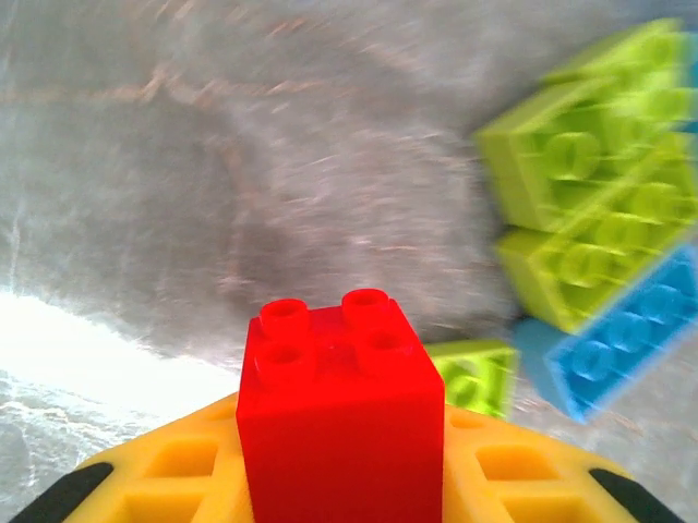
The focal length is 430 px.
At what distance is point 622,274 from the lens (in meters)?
0.136

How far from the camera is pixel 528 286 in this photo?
13.6 cm

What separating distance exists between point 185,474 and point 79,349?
0.062 m

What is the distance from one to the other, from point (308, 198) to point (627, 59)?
0.098m

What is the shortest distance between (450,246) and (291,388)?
0.303 ft

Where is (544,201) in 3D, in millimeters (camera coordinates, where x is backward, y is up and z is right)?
(-121, 17, 57)

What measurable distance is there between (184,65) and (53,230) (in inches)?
2.00

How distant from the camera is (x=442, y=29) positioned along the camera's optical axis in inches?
4.78

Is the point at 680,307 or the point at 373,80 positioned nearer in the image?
the point at 373,80

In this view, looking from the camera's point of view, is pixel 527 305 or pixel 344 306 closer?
pixel 344 306

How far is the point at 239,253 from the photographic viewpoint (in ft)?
0.387

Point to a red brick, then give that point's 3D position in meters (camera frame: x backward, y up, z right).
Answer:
(340, 424), at (-0.058, -0.022, 0.000)

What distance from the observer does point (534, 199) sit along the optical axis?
12.0 cm

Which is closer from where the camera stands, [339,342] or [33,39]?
[339,342]

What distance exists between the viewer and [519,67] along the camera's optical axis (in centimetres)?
13.2

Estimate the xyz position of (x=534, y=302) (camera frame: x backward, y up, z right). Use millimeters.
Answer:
(-139, -13, 62)

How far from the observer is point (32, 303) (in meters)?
0.105

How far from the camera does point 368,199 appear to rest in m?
0.126
